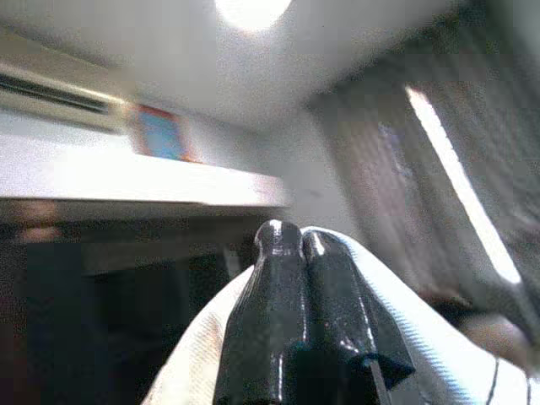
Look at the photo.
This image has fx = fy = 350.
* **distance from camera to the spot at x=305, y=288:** 7.1 centimeters
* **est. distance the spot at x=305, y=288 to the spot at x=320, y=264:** 0.6 centimeters
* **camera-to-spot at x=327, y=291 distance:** 6.8 centimeters
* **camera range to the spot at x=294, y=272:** 7.2 centimeters
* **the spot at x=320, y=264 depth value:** 7.3 centimeters
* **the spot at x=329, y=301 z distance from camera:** 6.7 centimeters
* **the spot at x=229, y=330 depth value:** 6.6 centimeters
